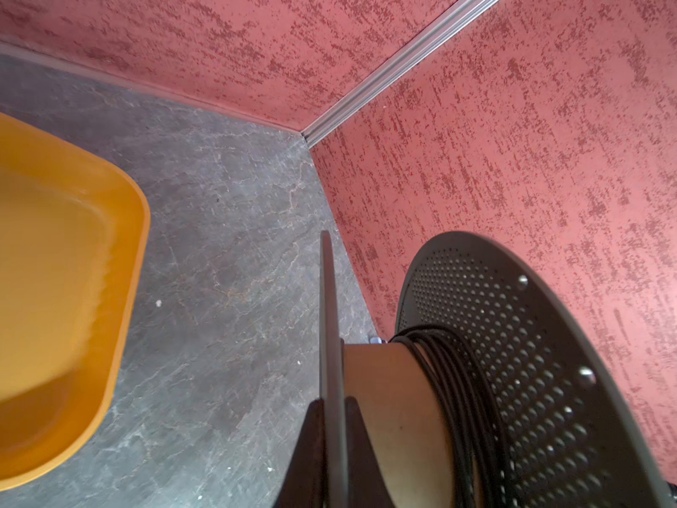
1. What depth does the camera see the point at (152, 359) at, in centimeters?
about 30.9 centimeters
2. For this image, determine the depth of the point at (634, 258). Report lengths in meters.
about 0.502 meters
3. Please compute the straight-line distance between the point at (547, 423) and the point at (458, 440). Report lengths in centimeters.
about 3.3 centimeters
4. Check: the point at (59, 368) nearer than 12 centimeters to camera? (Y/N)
N
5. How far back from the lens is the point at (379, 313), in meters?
about 0.764 meters
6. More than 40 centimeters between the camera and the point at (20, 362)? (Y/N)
N
